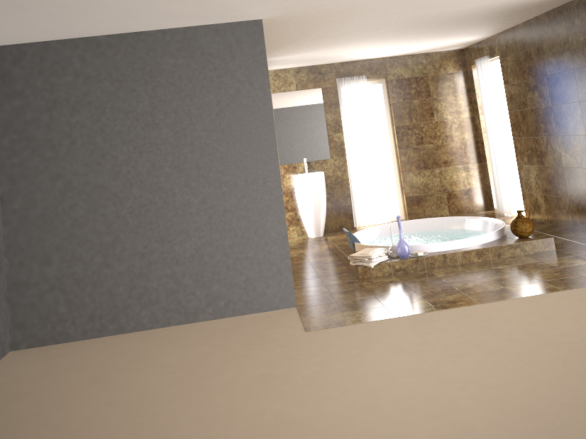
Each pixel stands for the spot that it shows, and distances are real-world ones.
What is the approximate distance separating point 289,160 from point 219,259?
3.99 metres

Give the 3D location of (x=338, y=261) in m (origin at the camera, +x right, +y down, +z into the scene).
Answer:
(0.51, 0.44, 7.20)

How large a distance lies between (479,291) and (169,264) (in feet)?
8.38

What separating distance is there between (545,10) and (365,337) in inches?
172

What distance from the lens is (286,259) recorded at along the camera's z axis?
5478 millimetres

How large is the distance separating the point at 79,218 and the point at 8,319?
3.12 feet

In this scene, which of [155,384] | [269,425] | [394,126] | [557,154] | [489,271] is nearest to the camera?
[269,425]

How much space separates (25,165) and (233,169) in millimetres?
1731

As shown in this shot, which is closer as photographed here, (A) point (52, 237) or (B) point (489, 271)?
(A) point (52, 237)

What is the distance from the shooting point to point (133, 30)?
5090mm

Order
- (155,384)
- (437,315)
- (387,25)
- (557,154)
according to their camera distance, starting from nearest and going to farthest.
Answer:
(155,384) → (437,315) → (387,25) → (557,154)

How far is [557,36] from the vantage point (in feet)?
21.6

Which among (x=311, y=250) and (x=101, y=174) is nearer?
(x=101, y=174)

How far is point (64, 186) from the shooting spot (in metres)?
5.25

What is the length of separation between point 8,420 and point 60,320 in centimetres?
149

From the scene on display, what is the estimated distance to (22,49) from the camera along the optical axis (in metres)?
5.08

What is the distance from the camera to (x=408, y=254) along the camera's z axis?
20.5 ft

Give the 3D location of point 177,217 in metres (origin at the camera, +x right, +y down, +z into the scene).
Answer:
(-0.98, -0.03, 5.36)

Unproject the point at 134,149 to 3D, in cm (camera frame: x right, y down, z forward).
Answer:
(-135, -59, 526)

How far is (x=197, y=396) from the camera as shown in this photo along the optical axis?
3911 mm

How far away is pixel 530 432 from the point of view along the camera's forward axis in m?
2.98

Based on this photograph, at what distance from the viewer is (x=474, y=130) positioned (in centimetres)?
942

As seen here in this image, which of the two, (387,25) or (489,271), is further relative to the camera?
(387,25)
